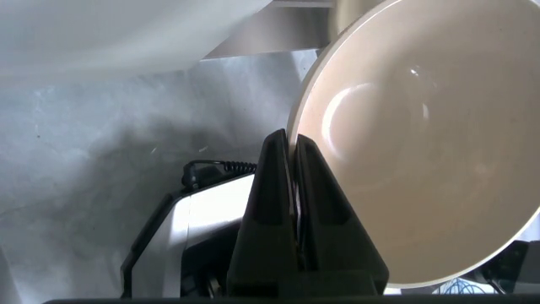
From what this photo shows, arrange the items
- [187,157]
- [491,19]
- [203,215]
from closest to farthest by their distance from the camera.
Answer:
[491,19], [203,215], [187,157]

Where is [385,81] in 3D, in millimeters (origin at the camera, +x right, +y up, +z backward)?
(74, 47, -172)

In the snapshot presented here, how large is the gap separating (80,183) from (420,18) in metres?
0.68

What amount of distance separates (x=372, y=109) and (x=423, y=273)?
105 mm

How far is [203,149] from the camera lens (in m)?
0.73

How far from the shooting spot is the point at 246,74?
78.1 centimetres

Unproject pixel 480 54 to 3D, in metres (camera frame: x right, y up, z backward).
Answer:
(0.124, 0.059, -0.157)

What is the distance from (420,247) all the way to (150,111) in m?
0.63

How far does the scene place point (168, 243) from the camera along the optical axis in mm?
486

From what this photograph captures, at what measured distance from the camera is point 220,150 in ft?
2.49

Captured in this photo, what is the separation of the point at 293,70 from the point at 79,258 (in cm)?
74.9

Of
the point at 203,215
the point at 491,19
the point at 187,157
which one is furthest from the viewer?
the point at 187,157

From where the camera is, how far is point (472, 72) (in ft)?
0.54

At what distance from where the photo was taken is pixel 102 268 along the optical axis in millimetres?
636

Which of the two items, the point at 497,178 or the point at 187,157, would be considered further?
the point at 187,157

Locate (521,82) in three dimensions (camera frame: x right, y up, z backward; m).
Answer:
(0.146, 0.042, -0.155)

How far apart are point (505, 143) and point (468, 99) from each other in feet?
0.12

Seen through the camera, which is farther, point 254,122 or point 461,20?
point 254,122

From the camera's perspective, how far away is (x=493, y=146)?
0.17 metres

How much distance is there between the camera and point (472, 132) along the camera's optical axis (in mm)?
179

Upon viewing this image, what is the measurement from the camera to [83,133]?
0.58 meters

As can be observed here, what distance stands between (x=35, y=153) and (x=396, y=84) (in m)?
0.66

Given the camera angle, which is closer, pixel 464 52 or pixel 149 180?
pixel 464 52
